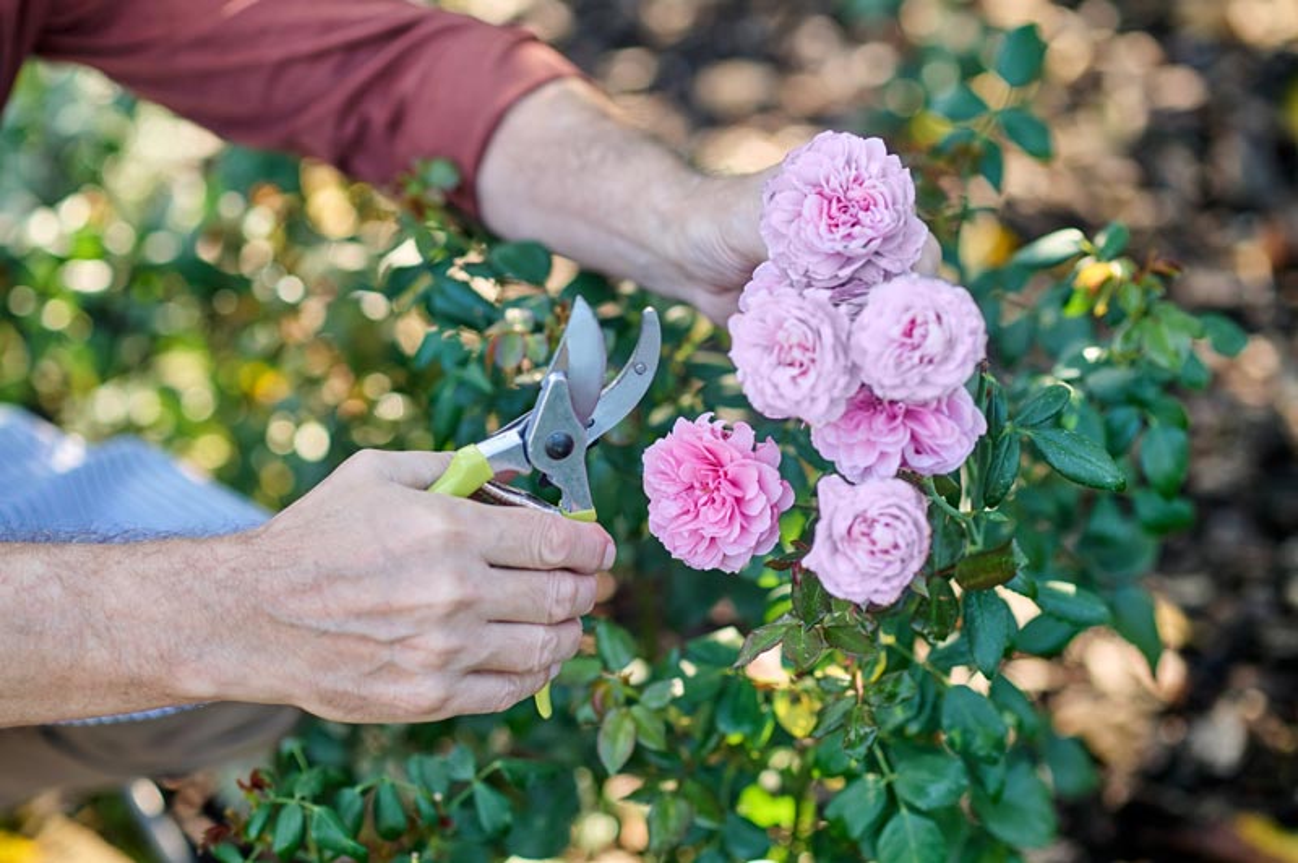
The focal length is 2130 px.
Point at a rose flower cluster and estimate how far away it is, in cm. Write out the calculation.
Pixel: (833, 382)
Edge pixels: (807, 566), (881, 141)
Size in the image = sqrt((881 - 807)**2 + (566 - 141)**2) = 431 px
Real size ~ 17.2 cm
Depth = focal length * real size / size in the image = 2130 * 17.2 / 431 = 85.0 cm
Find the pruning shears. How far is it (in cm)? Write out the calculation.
Pixel: (558, 427)
Edge pixels: (536, 696), (646, 310)
Size in the image = sqrt((646 - 536)**2 + (696 - 310)**2) = 401 px
Real size ~ 17.5 cm
Depth = focal length * real size / size in the image = 2130 * 17.5 / 401 = 93.0 cm
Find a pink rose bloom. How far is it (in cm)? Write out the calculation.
Pixel: (841, 213)
Edge pixels: (763, 200), (927, 229)
Size in the image = sqrt((927 - 763)**2 + (229 - 200)**2) = 167 px
Real size ~ 6.8 cm
Depth = focal length * real size / size in the image = 2130 * 6.8 / 167 = 86.7 cm
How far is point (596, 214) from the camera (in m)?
1.120
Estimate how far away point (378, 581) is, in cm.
87.9
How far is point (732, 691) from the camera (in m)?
1.011
